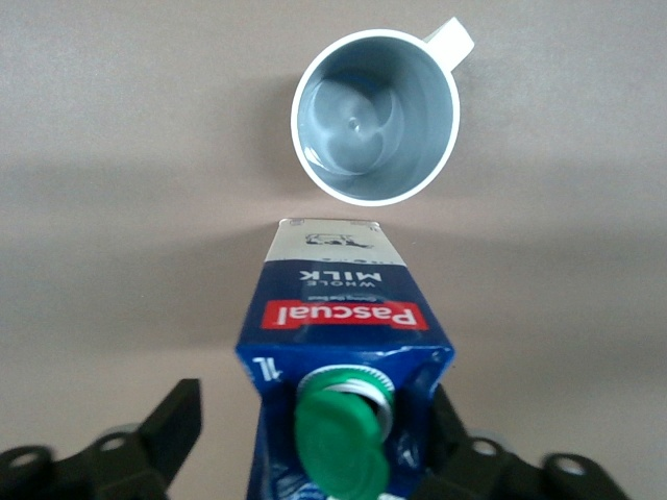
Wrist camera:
**Question:** Estimate depth: the milk at column 336, row 345.
(a) 58 mm (b) 122 mm (c) 530 mm (d) 254 mm
**Answer:** (b)

**Question:** Tell me how far into the scene the point at column 322, row 403 sits, measured from the camera.
(a) 254 mm (b) 116 mm
**Answer:** (b)

**Question:** Work out how far the point at column 480, row 115 is from the camera's viewpoint.
(a) 460 mm (b) 182 mm (c) 290 mm (d) 115 mm
**Answer:** (c)

**Question:** What's the range from the camera to the point at column 473, row 89?
(a) 104 mm (b) 284 mm (c) 172 mm
**Answer:** (b)

**Question:** Is the point at column 505, row 177 set back farther from the camera than the point at column 578, row 360?
(a) No (b) Yes
**Answer:** (a)

**Question:** what is distance of the point at column 47, row 295 to the camera
(a) 615 mm (b) 435 mm (c) 307 mm (d) 217 mm
**Answer:** (c)

**Question:** What's the range from the camera to the point at column 466, row 290?
(a) 719 mm (b) 70 mm (c) 152 mm (d) 331 mm
**Answer:** (d)

**Question:** The point at column 47, row 295 to the milk at column 336, row 345, how far?
(a) 289 mm (b) 525 mm
**Answer:** (a)

